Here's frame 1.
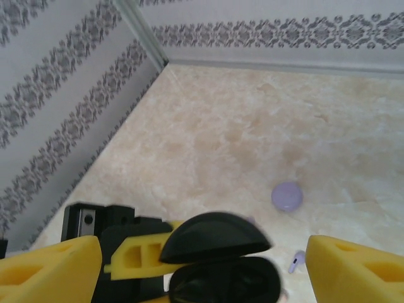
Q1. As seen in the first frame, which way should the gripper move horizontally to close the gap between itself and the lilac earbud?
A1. Right

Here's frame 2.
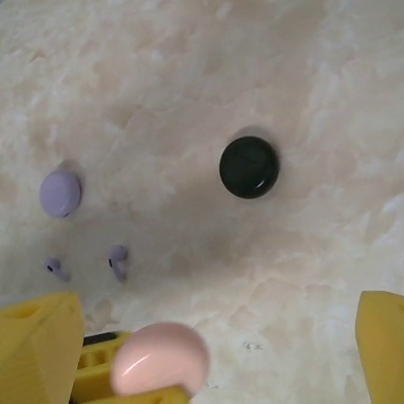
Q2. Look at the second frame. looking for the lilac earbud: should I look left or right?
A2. Left

